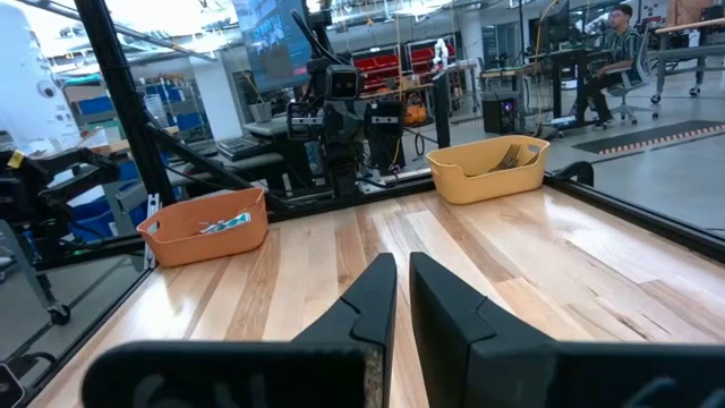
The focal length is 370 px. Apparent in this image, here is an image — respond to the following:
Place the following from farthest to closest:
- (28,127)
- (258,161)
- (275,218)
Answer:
(28,127) > (258,161) > (275,218)

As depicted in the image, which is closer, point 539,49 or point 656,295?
point 656,295

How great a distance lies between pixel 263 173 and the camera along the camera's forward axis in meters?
1.31

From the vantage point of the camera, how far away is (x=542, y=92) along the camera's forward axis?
4181 millimetres

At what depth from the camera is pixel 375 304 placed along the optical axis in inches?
2.86

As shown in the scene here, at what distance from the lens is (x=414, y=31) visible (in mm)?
4060

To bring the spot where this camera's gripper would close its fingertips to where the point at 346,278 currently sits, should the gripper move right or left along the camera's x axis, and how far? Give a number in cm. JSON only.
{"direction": "left", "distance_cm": 3.9}

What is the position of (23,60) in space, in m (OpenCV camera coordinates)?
(-2.116, -0.890, 2.236)

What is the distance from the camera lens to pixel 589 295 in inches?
14.57

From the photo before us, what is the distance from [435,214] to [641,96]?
498.2 centimetres

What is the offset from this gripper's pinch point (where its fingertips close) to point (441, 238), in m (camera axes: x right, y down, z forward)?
(0.098, 0.030, 0.434)

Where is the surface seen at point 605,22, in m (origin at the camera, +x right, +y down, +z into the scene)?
(2.469, -1.907, 3.774)

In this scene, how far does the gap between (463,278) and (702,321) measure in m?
0.21

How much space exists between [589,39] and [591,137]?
3.519 feet

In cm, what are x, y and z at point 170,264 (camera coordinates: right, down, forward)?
(-33.2, 9.9, 61.5)

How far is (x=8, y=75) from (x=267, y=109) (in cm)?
200.3

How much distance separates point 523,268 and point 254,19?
4.633 ft

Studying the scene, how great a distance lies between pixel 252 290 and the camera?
489 millimetres

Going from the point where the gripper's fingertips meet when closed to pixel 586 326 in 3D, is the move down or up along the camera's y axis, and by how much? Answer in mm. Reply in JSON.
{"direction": "down", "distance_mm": 91}

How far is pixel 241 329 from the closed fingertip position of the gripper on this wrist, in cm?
36.1

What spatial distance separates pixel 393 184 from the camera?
2.575 feet

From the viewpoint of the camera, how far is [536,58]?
4.00 m

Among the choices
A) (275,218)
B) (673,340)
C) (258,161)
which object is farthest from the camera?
(258,161)

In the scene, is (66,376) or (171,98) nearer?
(66,376)

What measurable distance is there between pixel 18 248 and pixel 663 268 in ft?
3.60

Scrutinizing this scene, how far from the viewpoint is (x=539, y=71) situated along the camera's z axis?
4047 millimetres
